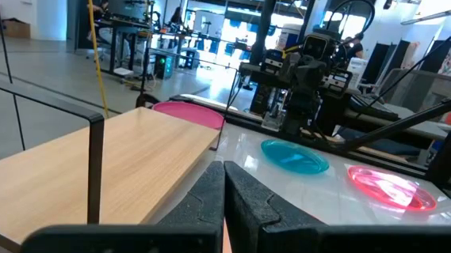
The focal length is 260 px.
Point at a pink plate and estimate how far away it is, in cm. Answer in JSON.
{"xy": [194, 113], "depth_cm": 66.2}
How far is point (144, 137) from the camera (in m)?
0.47
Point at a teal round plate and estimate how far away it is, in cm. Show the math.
Location: (291, 156)
Endpoints: (261, 147), (327, 169)
Size in pixels = sqrt((327 - 261)^2 + (169 - 147)^2) = 70 px
Physical size: about 15.5 cm
Distance = focal length * physical size / size in pixels = 260 * 15.5 / 70 = 57.6 cm
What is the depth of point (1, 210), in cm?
25.3
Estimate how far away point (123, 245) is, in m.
0.04
